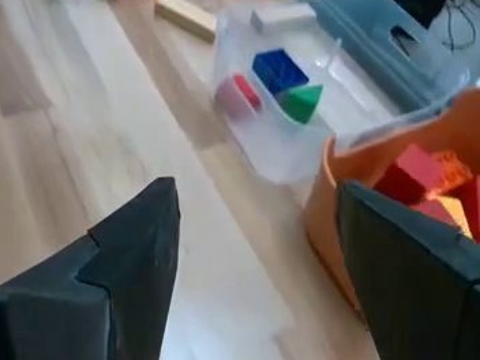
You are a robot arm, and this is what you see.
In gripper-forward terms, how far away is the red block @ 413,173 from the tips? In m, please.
I'd say 0.18 meters.
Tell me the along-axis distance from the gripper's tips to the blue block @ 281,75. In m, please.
Around 0.30 meters forward.
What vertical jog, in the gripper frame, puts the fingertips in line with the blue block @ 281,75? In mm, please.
The gripper should go 49 millimeters down.
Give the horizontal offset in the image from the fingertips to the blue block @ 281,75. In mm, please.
Roughly 48 millimeters right.
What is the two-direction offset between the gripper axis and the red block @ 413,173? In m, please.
It's 0.13 meters right and 0.09 meters down in the gripper's frame.
